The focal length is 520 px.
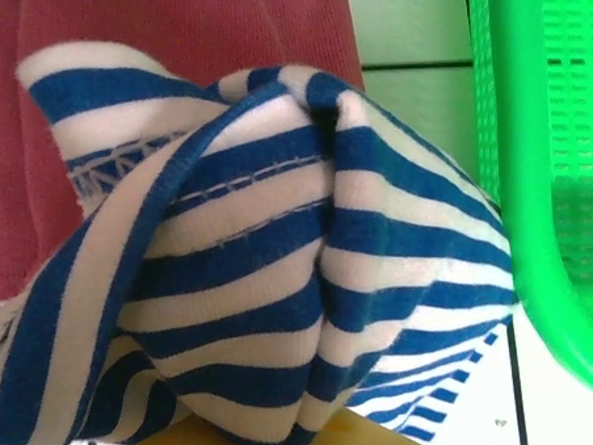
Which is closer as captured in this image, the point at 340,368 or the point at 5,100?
the point at 340,368

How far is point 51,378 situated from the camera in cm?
6.2

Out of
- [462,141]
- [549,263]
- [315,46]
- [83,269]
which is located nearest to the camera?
[83,269]

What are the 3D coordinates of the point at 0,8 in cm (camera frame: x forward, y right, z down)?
(17.8, -10.5, -7.6)

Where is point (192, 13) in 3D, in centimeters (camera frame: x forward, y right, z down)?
(18.5, -3.7, -7.5)

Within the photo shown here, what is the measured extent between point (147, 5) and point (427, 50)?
0.489ft

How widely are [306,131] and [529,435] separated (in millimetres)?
240

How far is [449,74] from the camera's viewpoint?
27.0cm

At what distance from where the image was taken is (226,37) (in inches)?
7.36

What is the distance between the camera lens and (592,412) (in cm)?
25.4

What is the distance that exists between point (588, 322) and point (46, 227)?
17.3 cm

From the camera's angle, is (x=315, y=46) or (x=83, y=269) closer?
(x=83, y=269)

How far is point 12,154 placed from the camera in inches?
6.96

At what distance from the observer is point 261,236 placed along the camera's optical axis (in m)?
0.06

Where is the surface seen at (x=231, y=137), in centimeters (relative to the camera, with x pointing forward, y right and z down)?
(6.3, -0.8, -1.0)

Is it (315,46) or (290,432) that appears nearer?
(290,432)

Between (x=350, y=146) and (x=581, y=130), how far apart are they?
252 mm

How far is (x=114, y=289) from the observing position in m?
0.06

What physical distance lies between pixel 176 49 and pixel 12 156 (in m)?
0.07

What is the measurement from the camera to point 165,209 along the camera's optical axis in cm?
6.4

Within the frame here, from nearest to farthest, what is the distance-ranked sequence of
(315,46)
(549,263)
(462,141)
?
(549,263) < (315,46) < (462,141)

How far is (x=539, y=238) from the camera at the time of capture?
160 mm

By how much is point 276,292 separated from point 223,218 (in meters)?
0.01
